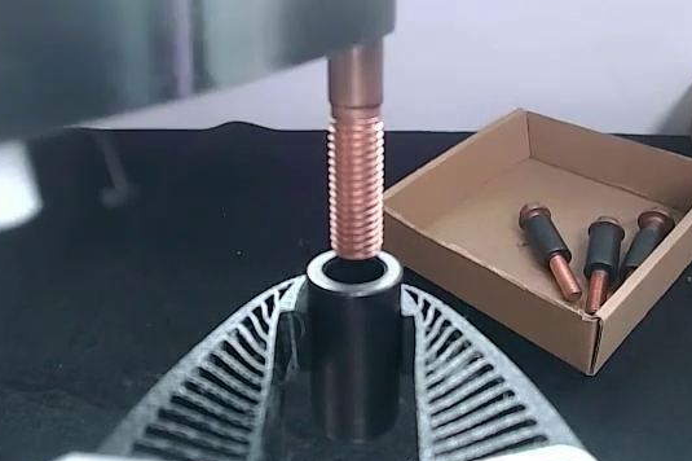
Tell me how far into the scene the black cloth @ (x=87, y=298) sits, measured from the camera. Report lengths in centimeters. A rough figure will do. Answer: 41 cm
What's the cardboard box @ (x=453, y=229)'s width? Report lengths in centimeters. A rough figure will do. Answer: 16 cm
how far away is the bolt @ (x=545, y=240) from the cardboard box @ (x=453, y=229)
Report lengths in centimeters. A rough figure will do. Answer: 7 cm
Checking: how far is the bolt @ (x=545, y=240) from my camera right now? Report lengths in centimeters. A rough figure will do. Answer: 35 cm
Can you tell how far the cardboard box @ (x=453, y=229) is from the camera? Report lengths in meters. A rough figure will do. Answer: 0.40 m
